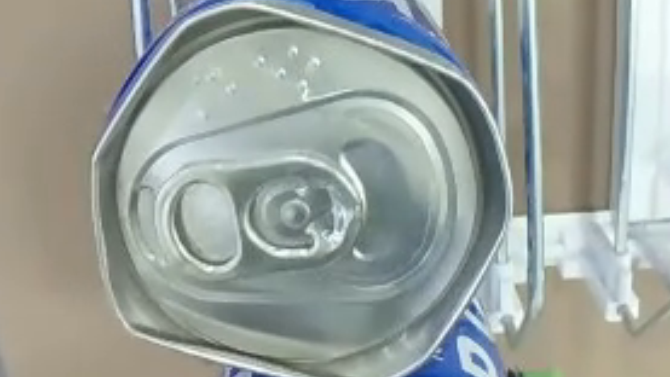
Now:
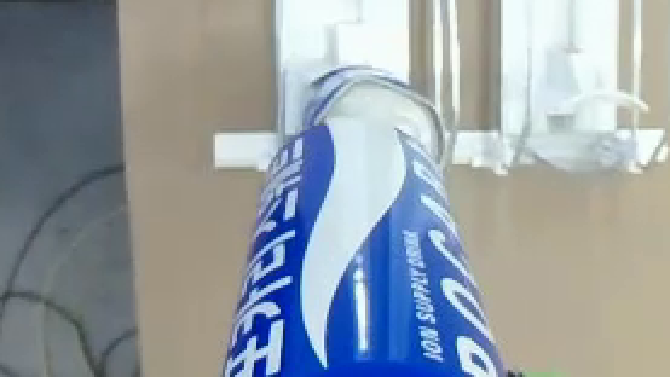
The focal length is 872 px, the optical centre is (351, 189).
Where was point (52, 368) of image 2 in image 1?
hidden
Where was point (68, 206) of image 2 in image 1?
hidden
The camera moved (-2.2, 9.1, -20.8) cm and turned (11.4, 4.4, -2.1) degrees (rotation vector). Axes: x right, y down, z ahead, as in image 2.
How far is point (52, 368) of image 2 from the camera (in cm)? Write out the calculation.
In image 1: hidden, so can't triangulate
Estimated depth ≈ 139.9 cm
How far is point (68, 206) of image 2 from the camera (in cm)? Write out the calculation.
In image 1: hidden, so can't triangulate
Estimated depth ≈ 135.9 cm
